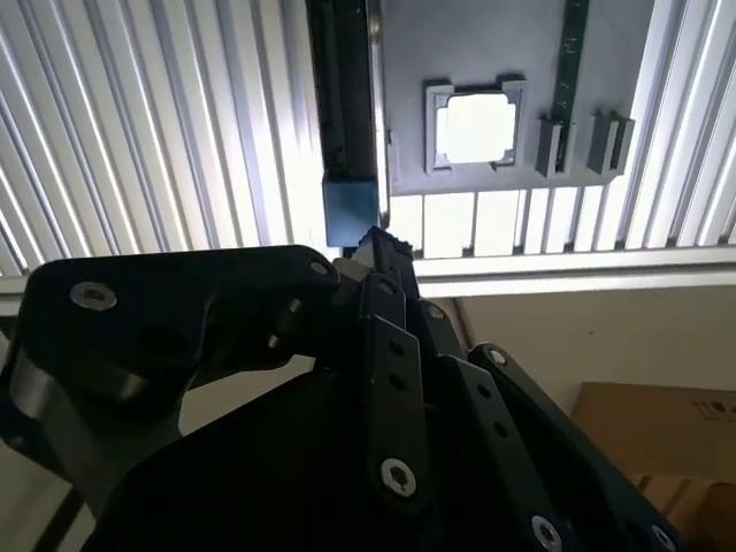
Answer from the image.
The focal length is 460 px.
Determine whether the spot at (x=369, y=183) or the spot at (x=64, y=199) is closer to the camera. spot at (x=369, y=183)
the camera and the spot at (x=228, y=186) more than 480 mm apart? no
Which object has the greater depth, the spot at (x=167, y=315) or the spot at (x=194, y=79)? spot at (x=194, y=79)
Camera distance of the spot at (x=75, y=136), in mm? 329
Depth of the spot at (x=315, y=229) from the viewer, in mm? 362
